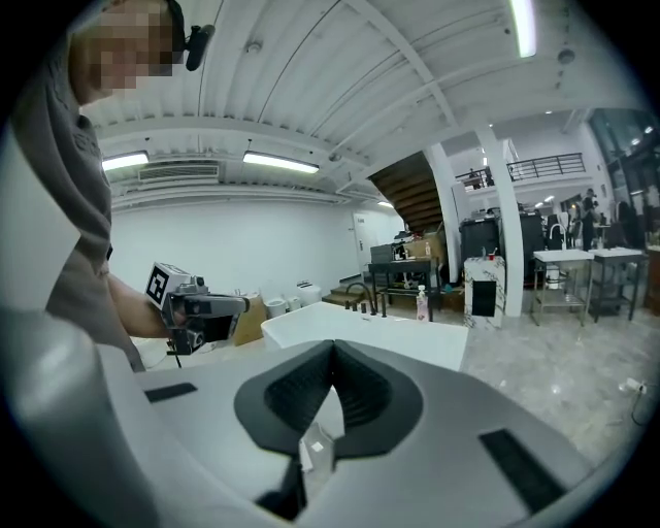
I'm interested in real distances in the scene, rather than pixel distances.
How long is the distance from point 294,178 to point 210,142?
181.8cm

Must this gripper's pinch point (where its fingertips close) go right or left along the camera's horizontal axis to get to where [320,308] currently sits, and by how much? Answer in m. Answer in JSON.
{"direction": "left", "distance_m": 0.126}

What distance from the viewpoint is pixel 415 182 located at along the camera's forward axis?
2887 mm

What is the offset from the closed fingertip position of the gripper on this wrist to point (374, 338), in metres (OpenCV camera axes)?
(0.352, 0.554, 1.058)

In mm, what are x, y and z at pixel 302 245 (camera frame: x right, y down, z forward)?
(-701, -423, 3662)

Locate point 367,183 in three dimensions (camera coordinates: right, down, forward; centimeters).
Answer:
(83.7, -190.0, 338.4)

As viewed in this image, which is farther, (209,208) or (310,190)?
(310,190)

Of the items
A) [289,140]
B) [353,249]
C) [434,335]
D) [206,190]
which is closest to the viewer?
[434,335]

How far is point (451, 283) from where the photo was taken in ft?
7.002

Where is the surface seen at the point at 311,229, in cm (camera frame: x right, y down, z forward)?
(-50.5, -86.0, 384.0)

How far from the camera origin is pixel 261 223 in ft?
10.143

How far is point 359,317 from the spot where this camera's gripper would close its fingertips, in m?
1.266

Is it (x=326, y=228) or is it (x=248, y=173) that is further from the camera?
(x=326, y=228)

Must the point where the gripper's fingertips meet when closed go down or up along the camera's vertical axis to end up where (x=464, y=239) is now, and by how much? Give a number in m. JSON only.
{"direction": "up", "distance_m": 0.414}

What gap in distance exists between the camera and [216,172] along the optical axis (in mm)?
1862

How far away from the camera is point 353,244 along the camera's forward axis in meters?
4.672

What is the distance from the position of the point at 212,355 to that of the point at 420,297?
2.546 meters

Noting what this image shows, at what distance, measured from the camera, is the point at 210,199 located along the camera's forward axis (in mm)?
2383

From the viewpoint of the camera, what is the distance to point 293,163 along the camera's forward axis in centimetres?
202.9

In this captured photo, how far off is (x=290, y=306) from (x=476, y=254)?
321.4cm

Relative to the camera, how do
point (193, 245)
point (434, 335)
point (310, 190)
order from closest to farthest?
point (434, 335) → point (193, 245) → point (310, 190)

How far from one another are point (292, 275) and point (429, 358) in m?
3.056

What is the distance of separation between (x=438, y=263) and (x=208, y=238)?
3987 millimetres

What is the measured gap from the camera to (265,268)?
309.8 cm

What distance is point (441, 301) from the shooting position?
6.780ft

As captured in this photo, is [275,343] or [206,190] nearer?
[275,343]

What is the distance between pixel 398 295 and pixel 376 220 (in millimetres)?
3700
